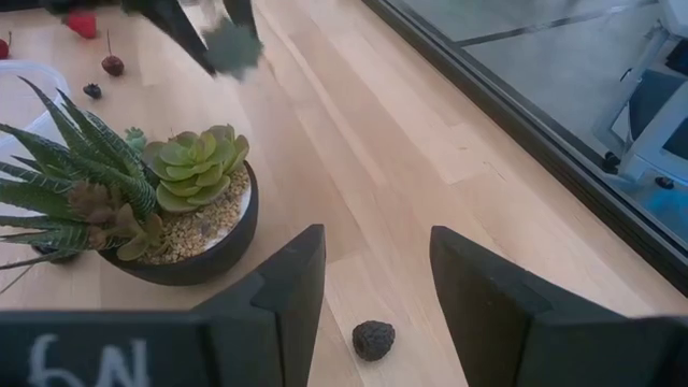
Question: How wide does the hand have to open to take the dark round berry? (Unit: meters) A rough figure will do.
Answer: 0.03 m

